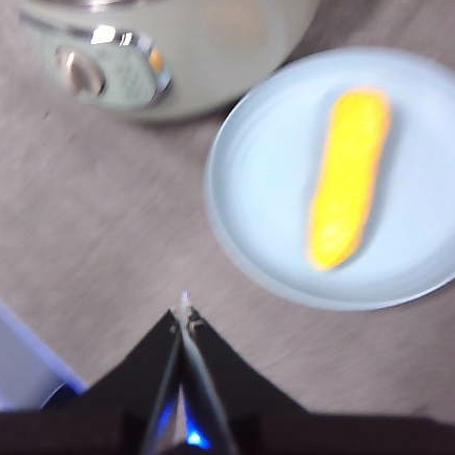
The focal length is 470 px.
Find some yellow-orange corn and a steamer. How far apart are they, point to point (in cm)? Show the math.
Yellow-orange corn: pixel (348, 176), depth ≈ 32.3 cm
Steamer: pixel (164, 41), depth ≈ 31.2 cm
Difference across the image ≈ 15.2 cm
Depth difference = 32.3 - 31.2 = 1.1 cm
Distance = √(difference across the image² + depth difference²) = √(15.2² + 1.1²) = 15.2 cm
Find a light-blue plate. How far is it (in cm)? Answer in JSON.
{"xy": [259, 167], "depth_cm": 37.4}
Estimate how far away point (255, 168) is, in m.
0.375
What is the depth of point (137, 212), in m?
0.390
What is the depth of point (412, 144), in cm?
35.3
